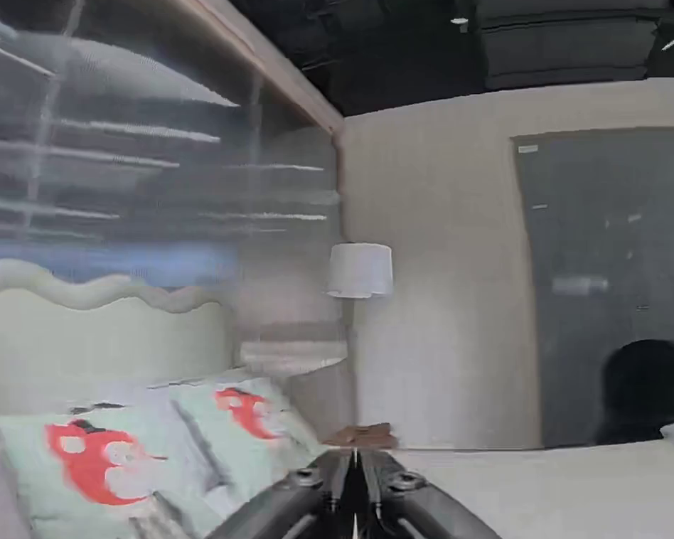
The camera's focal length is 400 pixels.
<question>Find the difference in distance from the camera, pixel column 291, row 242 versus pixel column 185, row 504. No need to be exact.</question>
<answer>about 1.8 metres</answer>
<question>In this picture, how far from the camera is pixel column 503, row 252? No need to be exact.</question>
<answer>about 2.7 metres</answer>
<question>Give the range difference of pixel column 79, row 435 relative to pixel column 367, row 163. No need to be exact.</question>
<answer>about -2.6 metres</answer>
